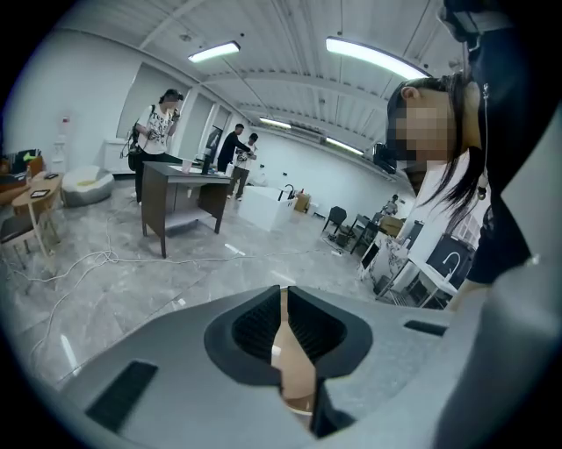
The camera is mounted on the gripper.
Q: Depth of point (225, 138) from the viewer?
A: 399.4cm.
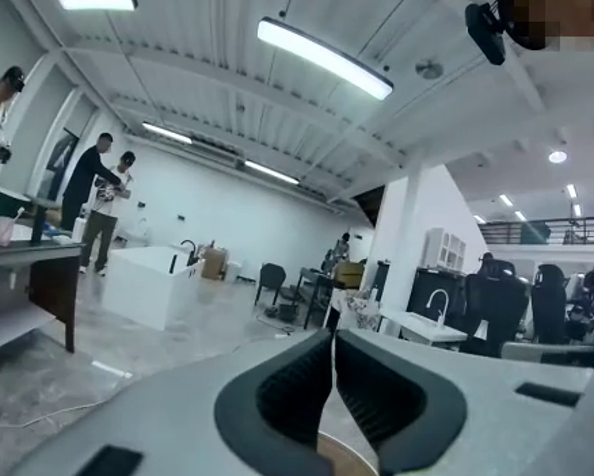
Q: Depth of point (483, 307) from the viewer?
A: 121.6cm.
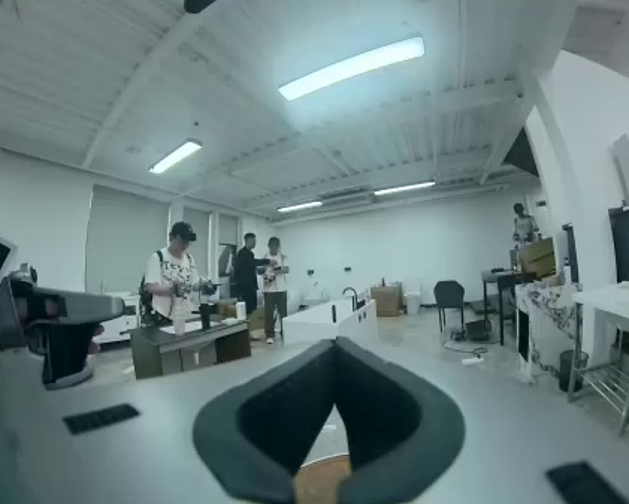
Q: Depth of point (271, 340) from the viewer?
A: 332.9cm.
